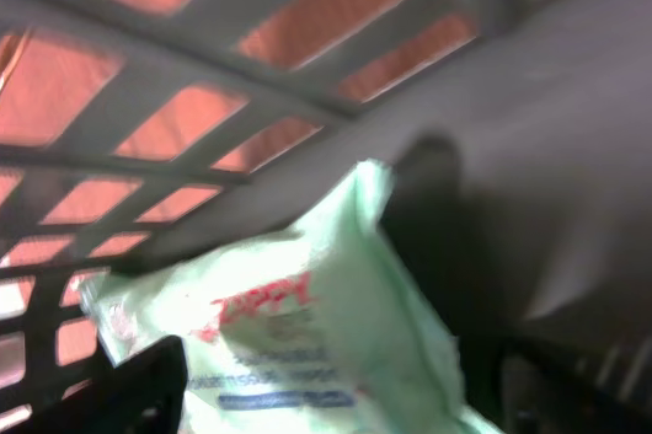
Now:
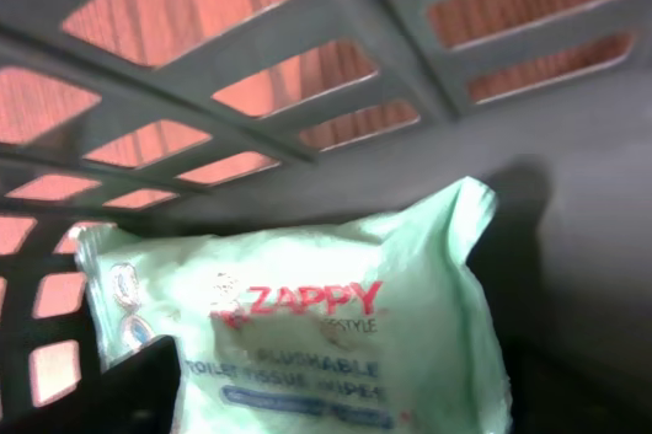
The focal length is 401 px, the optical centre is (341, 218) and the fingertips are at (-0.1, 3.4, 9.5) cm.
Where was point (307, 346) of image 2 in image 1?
[267, 344]
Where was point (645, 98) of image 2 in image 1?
[520, 63]
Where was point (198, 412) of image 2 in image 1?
[204, 425]
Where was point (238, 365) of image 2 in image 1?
[222, 375]
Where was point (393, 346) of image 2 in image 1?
[332, 328]
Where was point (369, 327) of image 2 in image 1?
[308, 316]
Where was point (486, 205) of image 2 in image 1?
[383, 181]
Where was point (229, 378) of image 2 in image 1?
[219, 387]
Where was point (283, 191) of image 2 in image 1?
[234, 212]
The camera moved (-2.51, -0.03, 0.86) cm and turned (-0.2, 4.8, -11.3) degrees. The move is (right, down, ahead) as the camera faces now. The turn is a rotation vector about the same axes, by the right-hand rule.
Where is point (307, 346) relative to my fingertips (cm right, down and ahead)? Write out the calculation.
Same point in image 1: (267, 344)
Lens distortion: small
Without the rotation = (267, 344) rotated by (0.2, -4.8, 11.3) degrees = (208, 325)
Disparity in x = 208 - 307 = -99 px
Pixels from centre = 208 - 341 = -133 px
Depth = (focal length × move right - pixels from centre × move ahead) / disparity = (401 × (-2.51) - (-133) × 0.86) / (-99) = (-1006.51 - (-114.38)) / (-99) = -892.13 / (-99) = 9.0 cm
Right of the camera = (x - centre x) × depth / focal length = (307 - 341) × 9.0 / 401 = -0.8 cm
Down from the camera = (y - centre y) × depth / focal length = (346 - 218) × 9.0 / 401 = 2.9 cm
Offset = (right, down, depth) - fingertips = (-0.8, 2.9, 9.0) - (-0.1, 3.4, 9.5) = (-0.7, -0.5, -0.5) cm
Between the fingers? yes
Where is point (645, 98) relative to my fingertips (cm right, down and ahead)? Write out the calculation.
Same point in image 1: (520, 63)
Lens distortion: small
Without the rotation = (520, 63) rotated by (0.2, -4.8, 11.3) degrees = (507, 101)
Disparity in x = 507 - 645 = -138 px
Pixels from centre = 507 - 341 = 166 px
Depth = (focal length × move right - pixels from centre × move ahead) / disparity = (401 × (-2.51) - 166 × 0.86) / (-138) = (-1006.51 - 142.76) / (-138) = -1149.27 / (-138) = 8.3 cm
Right of the camera = (x - centre x) × depth / focal length = (645 - 341) × 8.3 / 401 = 6.3 cm
Down from the camera = (y - centre y) × depth / focal length = (98 - 218) × 8.3 / 401 = -2.5 cm
Offset = (right, down, depth) - fingertips = (6.3, -2.5, 8.3) - (-0.1, 3.4, 9.5) = (6.4, -5.9, -1.2) cm
Between the fingers? no
